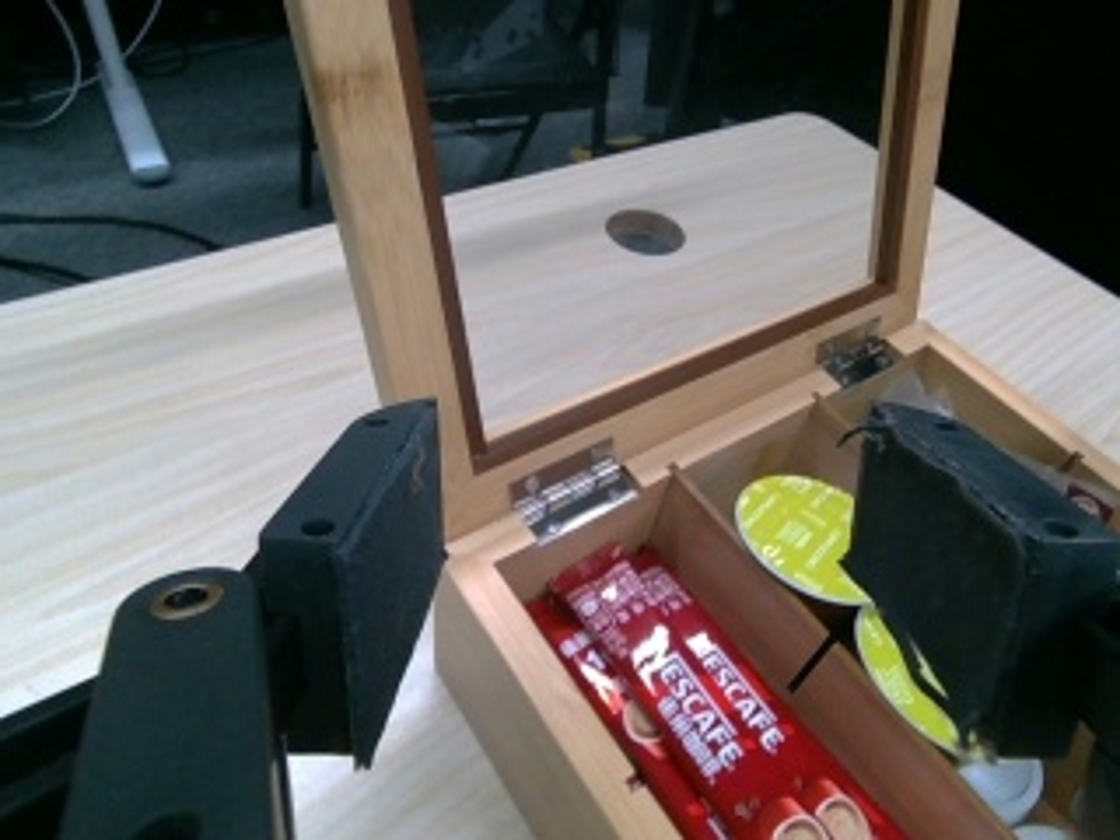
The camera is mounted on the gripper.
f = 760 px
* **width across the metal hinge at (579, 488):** 0.019 meters
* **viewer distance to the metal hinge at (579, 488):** 0.233 meters
